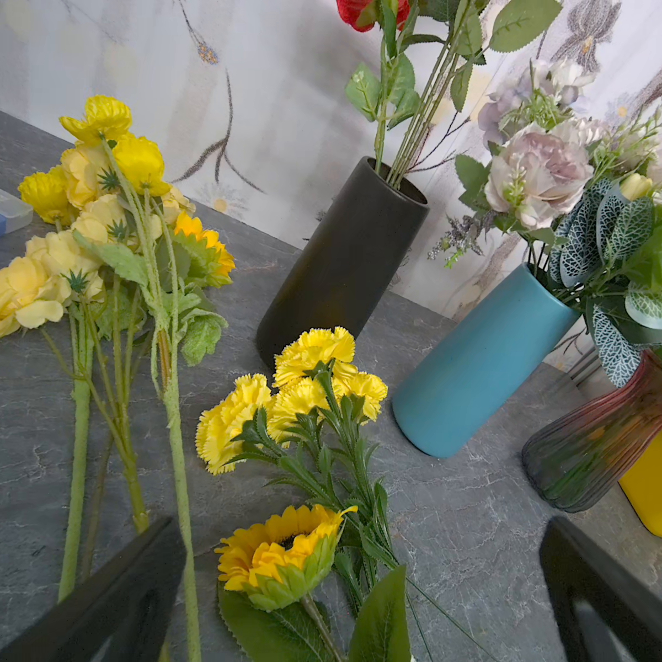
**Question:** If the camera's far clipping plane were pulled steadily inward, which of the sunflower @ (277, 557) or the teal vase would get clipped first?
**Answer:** the teal vase

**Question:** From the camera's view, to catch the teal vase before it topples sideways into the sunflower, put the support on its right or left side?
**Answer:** left

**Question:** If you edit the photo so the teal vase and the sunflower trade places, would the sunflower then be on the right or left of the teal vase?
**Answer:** right

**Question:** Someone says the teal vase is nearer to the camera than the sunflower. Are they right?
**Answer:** no

